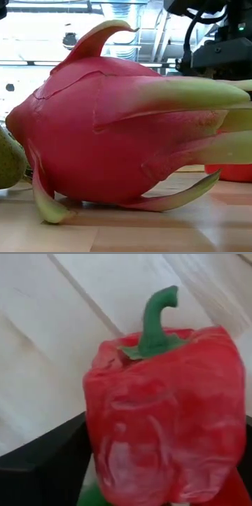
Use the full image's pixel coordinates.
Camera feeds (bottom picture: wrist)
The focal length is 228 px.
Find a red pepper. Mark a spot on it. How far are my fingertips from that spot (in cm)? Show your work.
Where the fingertips would meet: pixel (159, 420), depth ≈ 10.9 cm
Red pepper: pixel (166, 418), depth ≈ 7.7 cm
Forward = object depth − fingertip depth = 7.7 − 10.9 = -3.2 cm
Right of the fingertips ≈ -0.1 cm
Down from the fingertips ≈ -0.6 cm
Distance = √(forward² + right² + down²) = √((-3.2)² + (-0.1)² + (-0.6)²) = 3.3 cm
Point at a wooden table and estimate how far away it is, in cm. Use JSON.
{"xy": [10, 345], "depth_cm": 13.9}
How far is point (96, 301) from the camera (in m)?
0.132
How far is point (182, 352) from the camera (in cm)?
8.0
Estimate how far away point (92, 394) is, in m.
0.081
